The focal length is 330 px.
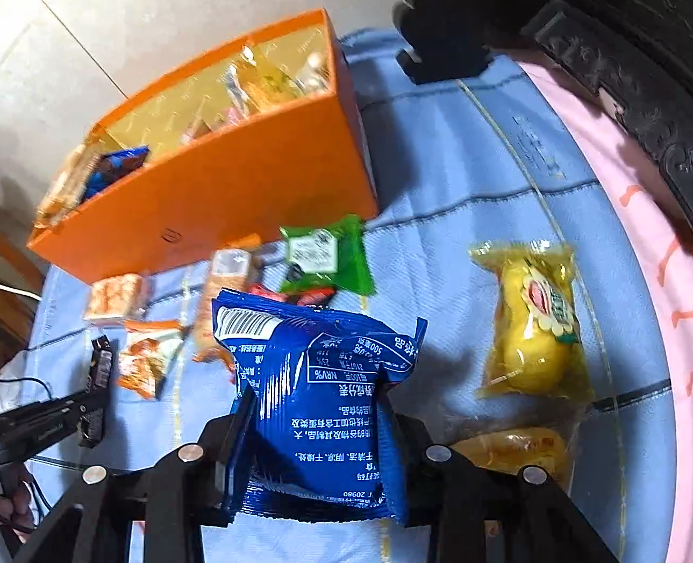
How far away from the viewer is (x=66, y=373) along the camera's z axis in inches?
10.77

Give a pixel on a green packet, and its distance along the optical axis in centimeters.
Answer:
[326, 253], 22.0 centimeters

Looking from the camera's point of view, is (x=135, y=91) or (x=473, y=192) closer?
(x=473, y=192)

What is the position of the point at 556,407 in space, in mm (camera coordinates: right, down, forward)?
(127, 71, 159)

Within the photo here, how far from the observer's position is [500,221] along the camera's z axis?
8.89 inches

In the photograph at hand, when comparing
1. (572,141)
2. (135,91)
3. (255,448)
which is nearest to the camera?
(255,448)

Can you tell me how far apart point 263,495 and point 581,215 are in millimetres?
272

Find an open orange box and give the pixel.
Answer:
(218, 193)

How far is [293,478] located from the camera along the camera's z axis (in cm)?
8.8

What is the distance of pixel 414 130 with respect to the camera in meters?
0.292

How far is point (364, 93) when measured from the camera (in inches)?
13.41

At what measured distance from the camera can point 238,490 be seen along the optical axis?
0.214 feet

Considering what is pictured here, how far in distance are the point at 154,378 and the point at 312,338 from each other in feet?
0.653

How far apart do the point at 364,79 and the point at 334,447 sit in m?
0.399

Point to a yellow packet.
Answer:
(535, 322)

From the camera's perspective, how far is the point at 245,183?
0.206 m

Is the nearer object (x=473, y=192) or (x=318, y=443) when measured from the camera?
(x=318, y=443)

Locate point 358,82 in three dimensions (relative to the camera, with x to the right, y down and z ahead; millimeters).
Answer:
(19, -244, 355)

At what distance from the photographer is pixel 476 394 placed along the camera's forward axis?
17.6 centimetres

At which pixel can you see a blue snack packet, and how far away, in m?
(315, 360), 0.102 m

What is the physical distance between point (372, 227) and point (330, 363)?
164mm

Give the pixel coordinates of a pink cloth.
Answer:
(685, 335)
